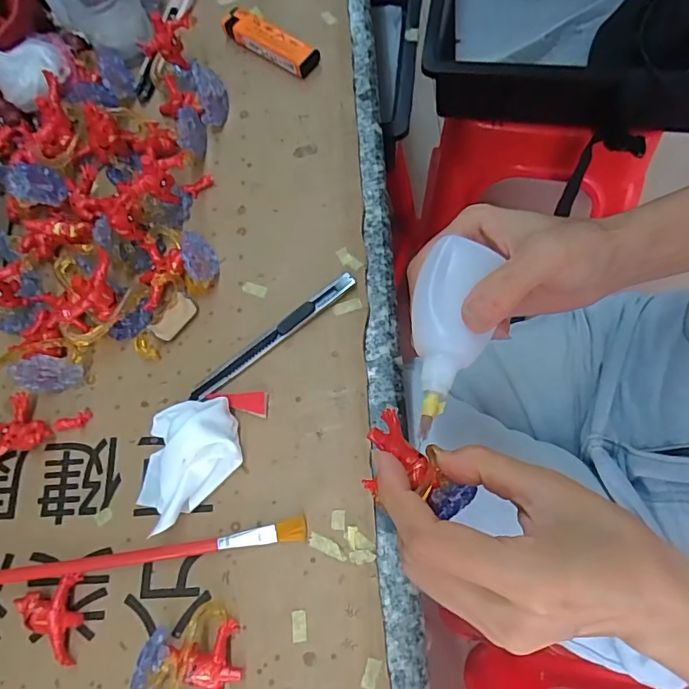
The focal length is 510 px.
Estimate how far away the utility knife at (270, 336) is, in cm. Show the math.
Opposite edges: (190, 399), (354, 277)
Physical span parallel to the image plane ≈ 13.0 cm
Apparent span = √((354 - 190)² + (399 - 277)²) = 204 px
Distance = focal length × physical span / apparent span = 510 × 13.0 / 204 = 32.5 cm
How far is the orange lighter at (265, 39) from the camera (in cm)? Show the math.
Opposite edges: (224, 18), (314, 68)
Physical span parallel to the image plane ≈ 7.8 cm
Apparent span = √((314 - 224)² + (68 - 18)²) = 103 px
Distance = focal length × physical span / apparent span = 510 × 7.8 / 103 = 38.6 cm
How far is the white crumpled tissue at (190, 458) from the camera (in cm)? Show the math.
Opposite edges: (168, 407), (168, 529)
Physical span parallel to the image plane ≈ 7.2 cm
Apparent span = 529 - 407 = 122 px
Distance = focal length × physical span / apparent span = 510 × 7.2 / 122 = 30.1 cm
